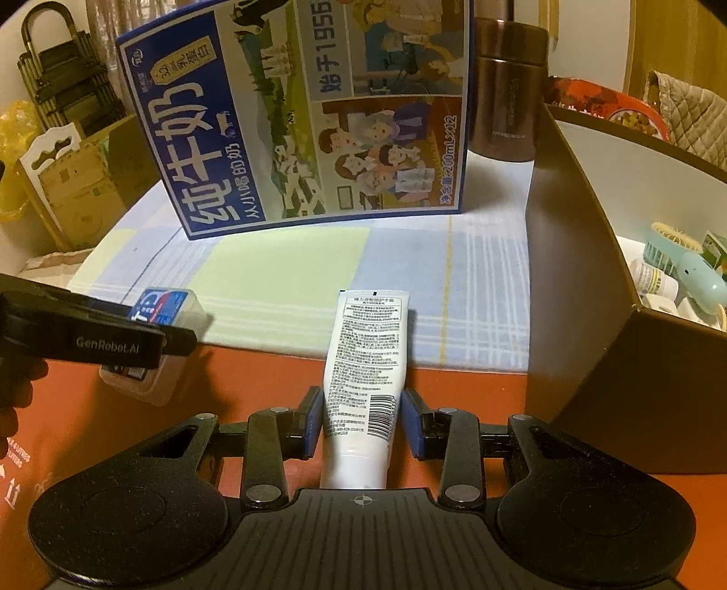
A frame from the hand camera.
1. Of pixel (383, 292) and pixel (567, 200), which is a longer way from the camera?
Pixel (383, 292).
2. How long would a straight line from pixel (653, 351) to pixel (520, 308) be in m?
0.157m.
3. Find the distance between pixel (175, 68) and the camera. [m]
0.182m.
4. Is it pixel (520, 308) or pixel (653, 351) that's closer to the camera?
Pixel (653, 351).
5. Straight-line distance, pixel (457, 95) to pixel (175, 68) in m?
0.223m.
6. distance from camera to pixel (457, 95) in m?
0.217m.
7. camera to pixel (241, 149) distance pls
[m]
0.248m.
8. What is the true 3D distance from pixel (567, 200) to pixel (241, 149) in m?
0.243m.
